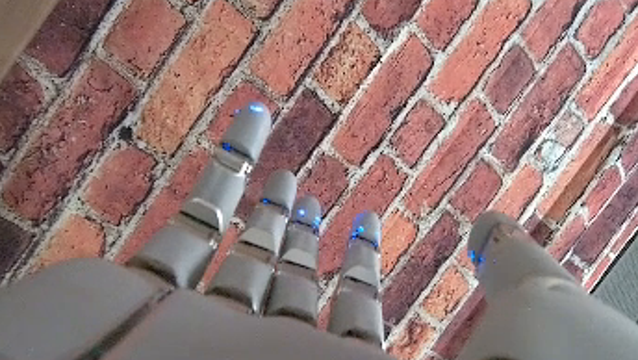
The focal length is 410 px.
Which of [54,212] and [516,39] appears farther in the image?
[516,39]

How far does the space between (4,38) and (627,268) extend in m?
1.640

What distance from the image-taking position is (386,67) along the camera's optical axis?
0.570 metres

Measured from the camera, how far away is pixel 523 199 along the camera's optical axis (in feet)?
2.169

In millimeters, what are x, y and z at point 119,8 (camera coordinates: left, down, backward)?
(221, -175, -496)

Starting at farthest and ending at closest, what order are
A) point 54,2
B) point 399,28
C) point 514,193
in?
point 514,193
point 399,28
point 54,2

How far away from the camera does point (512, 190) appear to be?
65.3 centimetres

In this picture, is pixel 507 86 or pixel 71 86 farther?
pixel 507 86

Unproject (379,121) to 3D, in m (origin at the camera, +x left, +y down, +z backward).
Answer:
(-0.087, -0.074, -0.581)

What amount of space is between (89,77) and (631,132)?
0.805 metres

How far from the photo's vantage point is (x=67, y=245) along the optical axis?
51.7 centimetres

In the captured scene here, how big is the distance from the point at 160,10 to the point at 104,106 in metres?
0.122

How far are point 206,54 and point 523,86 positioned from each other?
1.498 ft

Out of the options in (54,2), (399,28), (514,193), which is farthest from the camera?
(514,193)

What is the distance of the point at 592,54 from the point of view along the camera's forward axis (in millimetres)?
635

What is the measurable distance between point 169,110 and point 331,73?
0.207 metres

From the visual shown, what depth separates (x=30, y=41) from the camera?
480 millimetres

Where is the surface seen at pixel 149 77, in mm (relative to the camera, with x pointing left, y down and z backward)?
(198, -110, -515)

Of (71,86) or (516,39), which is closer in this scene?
(71,86)

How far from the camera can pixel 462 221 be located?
64.3cm

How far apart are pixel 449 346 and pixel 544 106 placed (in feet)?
1.303

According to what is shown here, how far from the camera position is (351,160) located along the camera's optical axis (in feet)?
1.913

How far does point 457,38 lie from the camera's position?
58.4 centimetres
